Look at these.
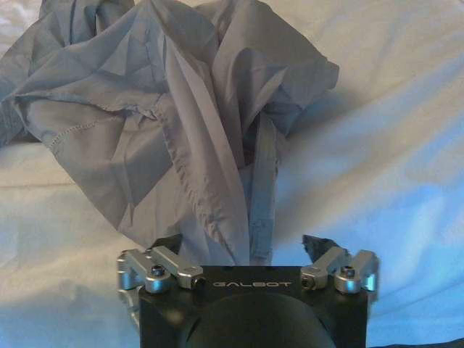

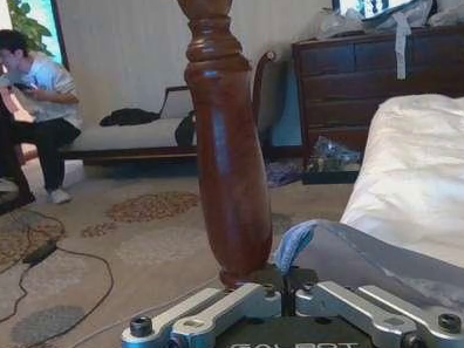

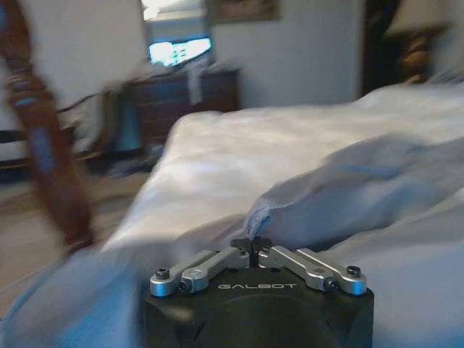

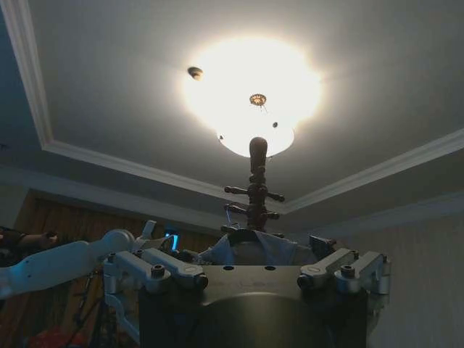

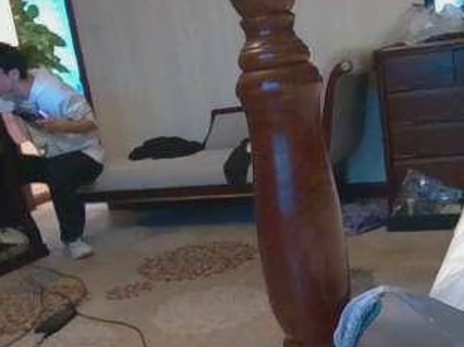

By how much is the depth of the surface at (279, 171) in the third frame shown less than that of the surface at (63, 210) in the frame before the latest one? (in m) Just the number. 3.945
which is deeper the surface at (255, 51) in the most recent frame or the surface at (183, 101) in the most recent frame surface at (183, 101) in the most recent frame
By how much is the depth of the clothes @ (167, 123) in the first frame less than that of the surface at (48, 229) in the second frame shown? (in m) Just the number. 2.441
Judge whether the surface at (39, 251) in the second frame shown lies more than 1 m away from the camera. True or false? True
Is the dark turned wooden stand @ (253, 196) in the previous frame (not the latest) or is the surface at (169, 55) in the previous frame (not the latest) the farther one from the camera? surface at (169, 55) in the previous frame (not the latest)
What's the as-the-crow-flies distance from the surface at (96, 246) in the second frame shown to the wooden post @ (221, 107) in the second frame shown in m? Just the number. 1.905
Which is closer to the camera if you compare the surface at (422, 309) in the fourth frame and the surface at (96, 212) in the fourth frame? surface at (422, 309) in the fourth frame
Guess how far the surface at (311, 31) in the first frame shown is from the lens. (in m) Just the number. 0.412
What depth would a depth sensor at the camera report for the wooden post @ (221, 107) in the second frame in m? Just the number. 0.604
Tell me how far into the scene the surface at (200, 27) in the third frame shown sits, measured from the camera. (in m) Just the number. 3.175
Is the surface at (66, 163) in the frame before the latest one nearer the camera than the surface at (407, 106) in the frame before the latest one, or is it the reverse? surface at (407, 106) in the frame before the latest one
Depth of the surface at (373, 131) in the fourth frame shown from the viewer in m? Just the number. 2.561
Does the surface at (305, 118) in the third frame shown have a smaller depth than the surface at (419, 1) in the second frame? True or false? True
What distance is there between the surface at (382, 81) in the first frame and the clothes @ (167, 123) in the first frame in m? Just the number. 0.245
